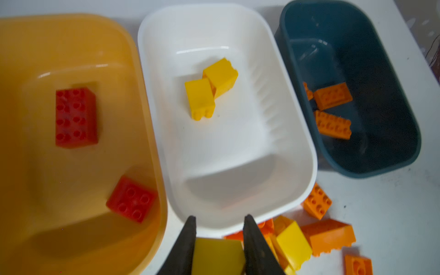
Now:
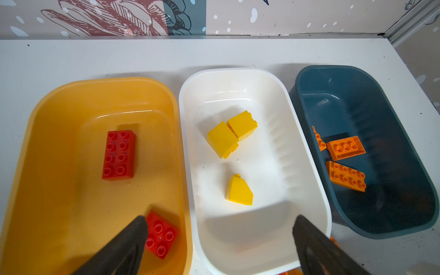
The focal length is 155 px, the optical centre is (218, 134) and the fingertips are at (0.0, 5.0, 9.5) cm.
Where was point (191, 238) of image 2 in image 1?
[166, 202]
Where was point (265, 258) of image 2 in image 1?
[250, 208]
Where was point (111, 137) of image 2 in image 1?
[61, 96]
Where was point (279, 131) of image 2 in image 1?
[263, 81]
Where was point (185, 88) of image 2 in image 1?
[145, 27]
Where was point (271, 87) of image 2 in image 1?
[251, 27]
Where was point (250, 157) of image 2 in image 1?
[232, 112]
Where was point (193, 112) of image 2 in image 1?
[162, 63]
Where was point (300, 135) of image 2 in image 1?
[286, 83]
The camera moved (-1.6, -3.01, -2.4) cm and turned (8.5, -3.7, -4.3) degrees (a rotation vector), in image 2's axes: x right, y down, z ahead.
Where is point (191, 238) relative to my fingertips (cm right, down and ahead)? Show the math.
In image 1: (166, 202)
Lens distortion: small
Without the rotation = (166, 202) rotated by (-8.5, 3.7, 4.3) degrees = (167, 226)
Shift in x = 167 - 191 = -24 px
Pixels from centre = 167 - 218 = -51 px
Depth = (focal length * move right - pixels from centre * move ahead) / shift = (155 * (-1.6) - (-51) * (-2.4)) / (-24) = (-248 - 122.4) / (-24) = -370.4 / (-24) = 15.4 cm
Right of the camera ~ -2.7 cm
Down from the camera ~ 9.7 cm
From the fingertips = (right, down, depth) - fingertips = (-2.7, 9.7, 15.4) - (0.0, 5.0, 9.5) = (-2.7, 4.7, 5.9) cm
Would closing now pinch that exact spot? no
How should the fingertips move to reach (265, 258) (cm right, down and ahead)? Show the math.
In image 1: (250, 208)
Lens distortion: small, but non-square pixels can throw off triangulation
Depth ~ 17.5 cm
Right of the camera ~ 5.3 cm
Down from the camera ~ 13.1 cm
From the fingertips = (right, down, depth) - fingertips = (5.3, 13.1, 17.5) - (0.0, 5.0, 9.5) = (5.3, 8.1, 8.0) cm
Would closing now pinch that exact spot? no
